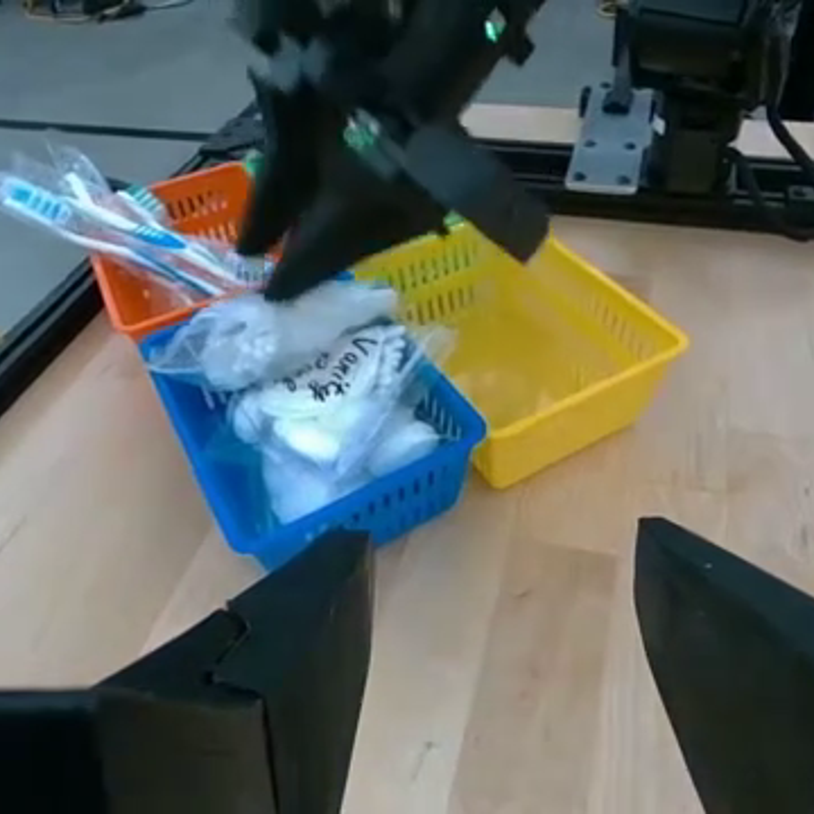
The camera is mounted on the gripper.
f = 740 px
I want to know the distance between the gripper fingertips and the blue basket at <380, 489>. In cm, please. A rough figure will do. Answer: 19 cm from the fingertips.
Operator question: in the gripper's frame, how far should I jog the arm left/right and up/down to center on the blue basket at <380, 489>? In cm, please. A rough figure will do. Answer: Shift 3 cm to the left and 8 cm down.
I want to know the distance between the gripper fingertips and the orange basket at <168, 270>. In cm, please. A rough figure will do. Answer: 38 cm from the fingertips.
